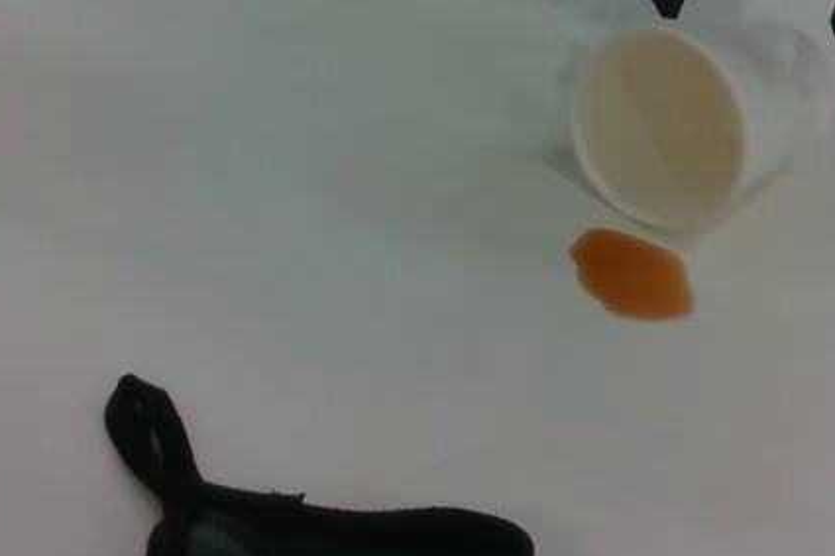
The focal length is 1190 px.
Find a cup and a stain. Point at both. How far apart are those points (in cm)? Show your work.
Cup: pixel (682, 126), depth: about 42.1 cm
Stain: pixel (633, 274), depth: about 39.9 cm
Gap in the image plane: about 5.4 cm
Depth gap = 42.1 - 39.9 = 2.2 cm
Total distance = sqrt(gap in the image plane^2 + depth gap^2) = sqrt(5.4^2 + 2.2^2) = 5.8 cm
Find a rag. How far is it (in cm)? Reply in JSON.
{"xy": [321, 547], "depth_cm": 28.1}
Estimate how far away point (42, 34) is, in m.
0.487
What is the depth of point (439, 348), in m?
0.359
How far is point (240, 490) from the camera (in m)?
0.306
